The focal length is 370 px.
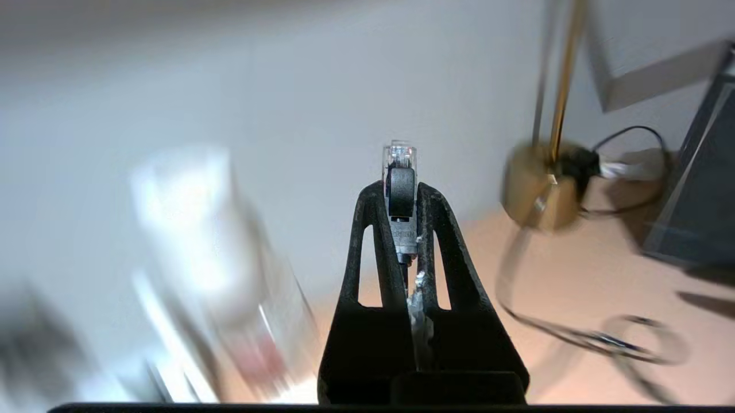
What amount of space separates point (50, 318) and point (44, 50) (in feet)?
0.766

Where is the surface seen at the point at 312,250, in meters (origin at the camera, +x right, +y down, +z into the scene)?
(-0.067, 0.053, 0.479)

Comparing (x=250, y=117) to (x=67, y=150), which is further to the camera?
(x=250, y=117)

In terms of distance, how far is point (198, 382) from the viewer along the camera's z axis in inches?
15.57

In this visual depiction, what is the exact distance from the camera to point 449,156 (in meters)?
0.546

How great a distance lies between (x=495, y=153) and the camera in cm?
60.4

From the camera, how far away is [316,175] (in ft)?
1.418

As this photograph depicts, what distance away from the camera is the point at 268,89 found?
36.1cm

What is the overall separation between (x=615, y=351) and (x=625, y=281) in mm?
119

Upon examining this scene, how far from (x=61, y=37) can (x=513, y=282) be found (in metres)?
0.548

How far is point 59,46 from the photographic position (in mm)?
266

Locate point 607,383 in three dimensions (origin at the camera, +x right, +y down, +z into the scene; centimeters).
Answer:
(26.3, 18.8, 39.3)

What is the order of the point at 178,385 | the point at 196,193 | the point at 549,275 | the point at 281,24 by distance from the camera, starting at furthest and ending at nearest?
1. the point at 549,275
2. the point at 178,385
3. the point at 281,24
4. the point at 196,193

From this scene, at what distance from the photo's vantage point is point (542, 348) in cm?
43.7

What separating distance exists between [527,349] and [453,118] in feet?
1.026

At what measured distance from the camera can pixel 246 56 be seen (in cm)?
33.7
